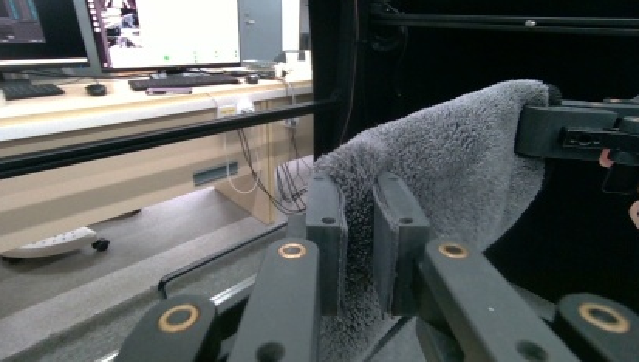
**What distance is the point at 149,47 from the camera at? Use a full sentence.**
In this image, the depth of the point at 149,47 is roughly 1443 mm.

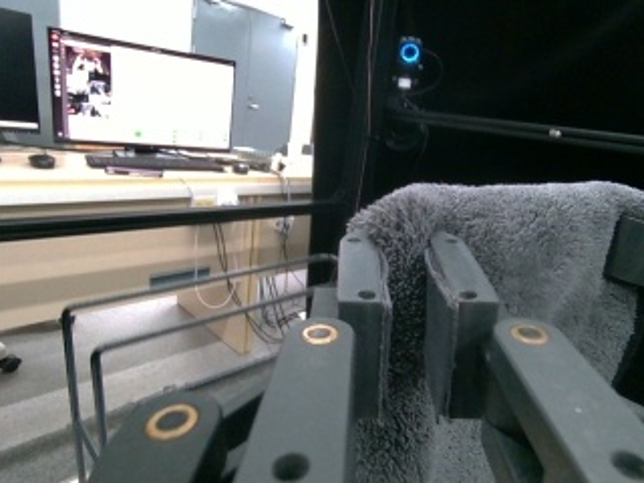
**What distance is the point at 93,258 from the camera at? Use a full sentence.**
In this image, the depth of the point at 93,258 is roughly 1367 mm.

